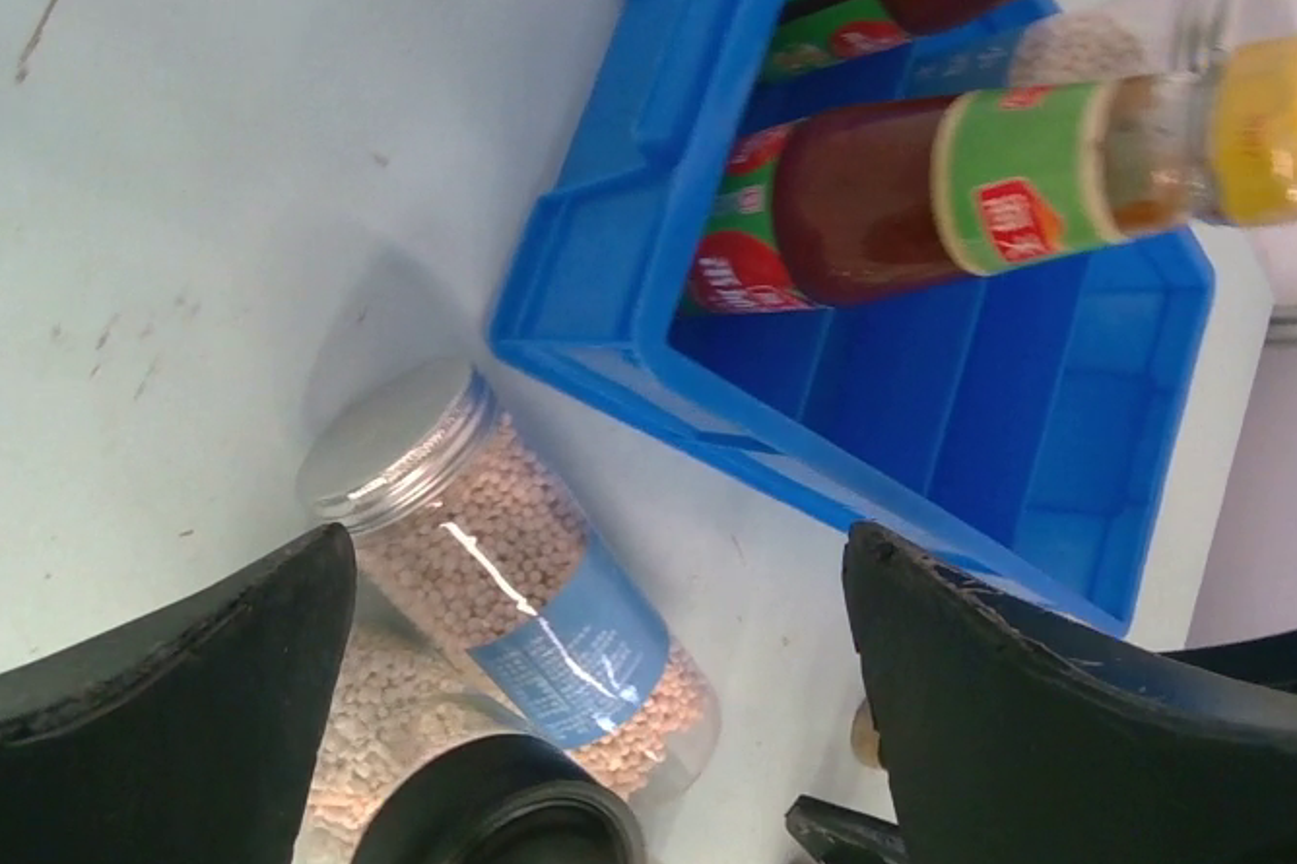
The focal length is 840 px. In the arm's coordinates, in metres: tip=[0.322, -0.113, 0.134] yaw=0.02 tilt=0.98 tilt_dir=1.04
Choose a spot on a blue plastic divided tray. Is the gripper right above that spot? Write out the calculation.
Blue plastic divided tray: at (1004, 362)
Spot straight below the gripper: (422, 495)
Offset right in the picture ≈ 0.314 m
Offset up in the picture ≈ 0.033 m
Picture right, in the arm's axes = (cos(yaw), sin(yaw)) = (cos(0.02), sin(0.02)) = (1.000, 0.020)
Picture up, in the arm's axes = (-sin(yaw), cos(yaw)) = (-0.020, 1.000)
Move = offset right * picture right + offset up * picture up = 0.314 * (1.000, 0.020) + 0.033 * (-0.020, 1.000) = (0.313, 0.039) m
Target = tip + move = (0.322, -0.113) + (0.313, 0.039) = (0.635, -0.074) m
Distance to move = sqrt(0.313^2 + 0.039^2) = 0.315 m
Lined up (within 0.02 m)? 0.315 >= 0.02, so no
